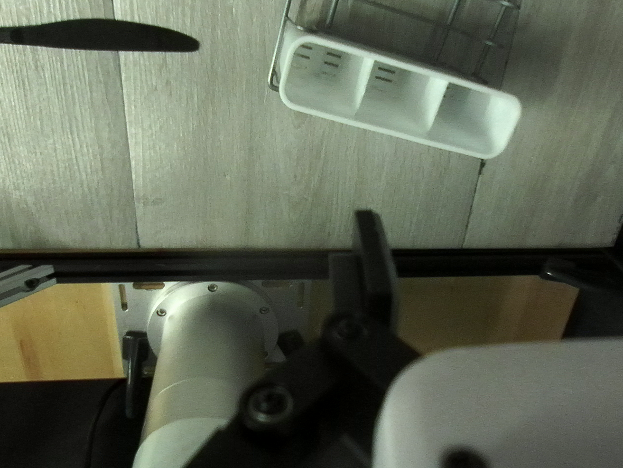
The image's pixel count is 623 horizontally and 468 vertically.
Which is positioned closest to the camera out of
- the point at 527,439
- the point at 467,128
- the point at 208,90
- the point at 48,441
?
the point at 527,439

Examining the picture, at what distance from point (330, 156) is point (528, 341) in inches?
13.02

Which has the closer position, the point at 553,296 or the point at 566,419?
the point at 566,419

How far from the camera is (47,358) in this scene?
0.521m

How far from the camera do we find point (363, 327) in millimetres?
109

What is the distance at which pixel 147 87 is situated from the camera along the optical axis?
39.7 centimetres

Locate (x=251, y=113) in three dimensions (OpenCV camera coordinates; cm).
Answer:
(-4.9, -9.8, 41.5)

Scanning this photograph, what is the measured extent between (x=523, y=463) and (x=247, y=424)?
50 mm

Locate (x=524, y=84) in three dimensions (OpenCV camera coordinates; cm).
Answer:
(17.9, -12.6, 42.7)

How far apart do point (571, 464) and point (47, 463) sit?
2.821 ft

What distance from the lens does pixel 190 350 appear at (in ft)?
1.353

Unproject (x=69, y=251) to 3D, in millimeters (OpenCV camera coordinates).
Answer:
(-216, 15, 461)

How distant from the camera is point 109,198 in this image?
17.30 inches

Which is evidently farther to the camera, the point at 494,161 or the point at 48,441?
the point at 48,441

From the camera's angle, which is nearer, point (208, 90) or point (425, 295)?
point (208, 90)

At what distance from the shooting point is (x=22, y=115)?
0.398 m

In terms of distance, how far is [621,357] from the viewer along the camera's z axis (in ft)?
0.264

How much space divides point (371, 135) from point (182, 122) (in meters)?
0.156

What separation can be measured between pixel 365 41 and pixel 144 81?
17.3 centimetres

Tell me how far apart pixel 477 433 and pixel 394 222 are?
415 millimetres

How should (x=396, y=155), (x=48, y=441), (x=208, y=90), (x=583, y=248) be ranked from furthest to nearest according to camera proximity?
(x=48, y=441) > (x=583, y=248) > (x=396, y=155) > (x=208, y=90)

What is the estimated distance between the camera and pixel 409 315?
0.542 meters

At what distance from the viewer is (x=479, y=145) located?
1.140 feet
